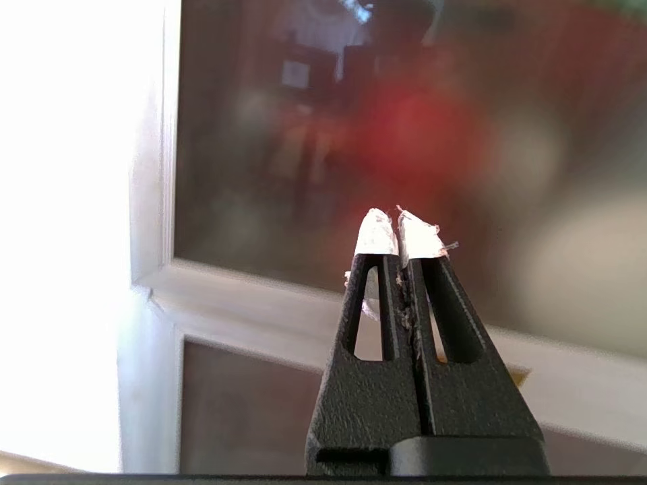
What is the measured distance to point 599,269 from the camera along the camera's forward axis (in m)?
0.338

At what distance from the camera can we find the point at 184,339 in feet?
1.389

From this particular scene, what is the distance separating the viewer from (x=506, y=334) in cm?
37.8

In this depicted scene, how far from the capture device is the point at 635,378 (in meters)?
0.353

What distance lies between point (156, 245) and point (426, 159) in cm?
24.9

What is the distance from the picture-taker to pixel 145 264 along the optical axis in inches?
15.88

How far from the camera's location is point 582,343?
36.5 centimetres

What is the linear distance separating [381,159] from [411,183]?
0.030 meters

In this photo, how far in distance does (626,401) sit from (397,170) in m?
0.292

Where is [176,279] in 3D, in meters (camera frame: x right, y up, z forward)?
(-0.131, -0.033, 0.398)

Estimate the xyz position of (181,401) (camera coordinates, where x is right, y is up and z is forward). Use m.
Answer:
(-0.152, -0.171, 0.476)

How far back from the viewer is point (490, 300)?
0.371m

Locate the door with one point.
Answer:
(600, 168)

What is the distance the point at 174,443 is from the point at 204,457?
0.128 feet

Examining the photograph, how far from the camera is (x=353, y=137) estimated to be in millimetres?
339
